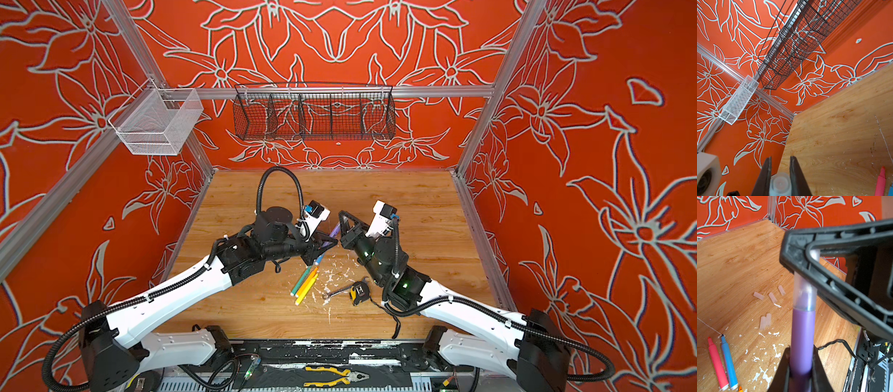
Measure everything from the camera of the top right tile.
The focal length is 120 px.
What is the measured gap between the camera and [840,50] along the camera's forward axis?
53.9 cm

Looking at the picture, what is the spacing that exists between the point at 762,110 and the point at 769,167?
0.790 meters

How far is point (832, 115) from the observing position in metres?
0.590

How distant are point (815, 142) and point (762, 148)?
352 millimetres

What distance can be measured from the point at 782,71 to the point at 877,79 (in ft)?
1.354

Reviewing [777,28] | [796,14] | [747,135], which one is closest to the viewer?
[796,14]

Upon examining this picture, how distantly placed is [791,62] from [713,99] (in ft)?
1.666

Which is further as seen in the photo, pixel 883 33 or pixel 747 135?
pixel 747 135

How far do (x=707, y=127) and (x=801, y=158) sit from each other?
0.515 metres

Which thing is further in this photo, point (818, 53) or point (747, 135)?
point (747, 135)

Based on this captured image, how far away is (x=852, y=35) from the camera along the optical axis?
1.606ft

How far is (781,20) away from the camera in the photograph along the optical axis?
0.498m

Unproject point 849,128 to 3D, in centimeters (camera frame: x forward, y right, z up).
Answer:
(47.3, 19.6, -10.6)

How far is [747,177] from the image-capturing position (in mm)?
630

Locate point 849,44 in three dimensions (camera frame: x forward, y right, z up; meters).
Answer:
(0.514, 0.215, 0.204)

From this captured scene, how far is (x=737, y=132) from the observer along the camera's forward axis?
0.680 metres

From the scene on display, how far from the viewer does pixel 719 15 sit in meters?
0.542

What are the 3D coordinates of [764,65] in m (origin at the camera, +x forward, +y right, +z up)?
(0.649, -0.176, 0.169)

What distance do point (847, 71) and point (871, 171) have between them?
39.5 cm

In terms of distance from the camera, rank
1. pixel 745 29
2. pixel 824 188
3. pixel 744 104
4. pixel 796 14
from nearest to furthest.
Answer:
1. pixel 824 188
2. pixel 796 14
3. pixel 745 29
4. pixel 744 104

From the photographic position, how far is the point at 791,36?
533 mm

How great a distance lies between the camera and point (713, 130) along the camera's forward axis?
0.594 metres
